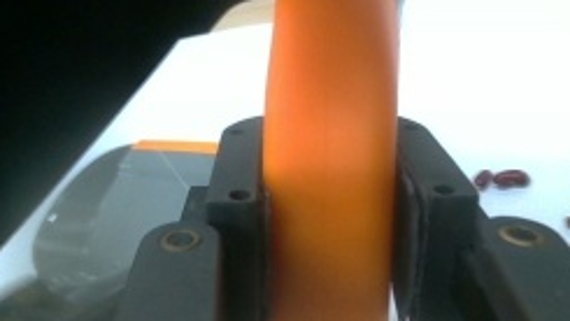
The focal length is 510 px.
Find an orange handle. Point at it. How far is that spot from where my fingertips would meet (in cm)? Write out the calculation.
Where the fingertips would meet: at (313, 156), depth ≈ 11.2 cm
Orange handle: at (329, 82), depth ≈ 8.1 cm
Forward = object depth − fingertip depth = 8.1 − 11.2 = -3.1 cm
Right of the fingertips ≈ 0.0 cm
Down from the fingertips ≈ -1.4 cm
Distance = √(forward² + right² + down²) = √((-3.1)² + 0.0² + (-1.4)²) = 3.4 cm
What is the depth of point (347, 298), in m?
0.083
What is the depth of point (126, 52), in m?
1.289
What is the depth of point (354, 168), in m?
0.081
